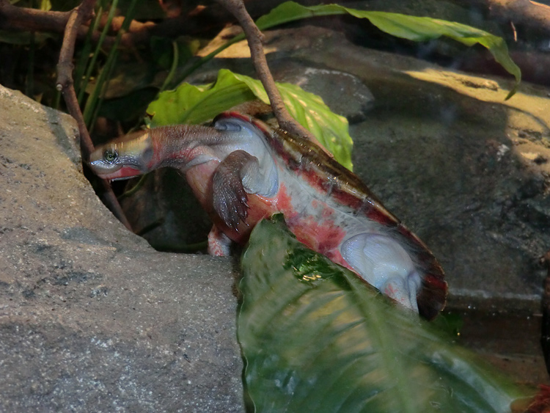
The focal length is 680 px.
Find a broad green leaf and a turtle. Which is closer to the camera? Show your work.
Broad green leaf: pixel (247, 91), depth ~ 50.1 cm
Turtle: pixel (285, 187), depth ~ 44.5 cm
Depths: 44.5 < 50.1
Closer: turtle
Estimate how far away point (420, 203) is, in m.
0.637
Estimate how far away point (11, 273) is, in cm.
34.4
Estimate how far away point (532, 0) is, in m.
0.646
